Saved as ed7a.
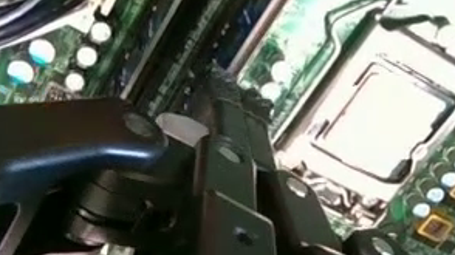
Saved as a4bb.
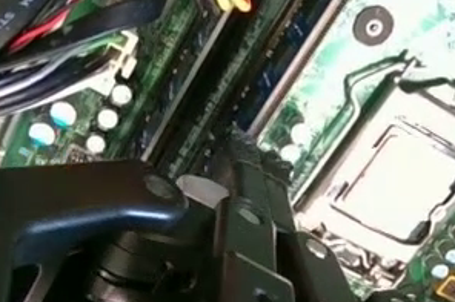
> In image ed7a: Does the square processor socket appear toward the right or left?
Right.
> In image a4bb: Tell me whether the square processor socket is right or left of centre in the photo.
Right.
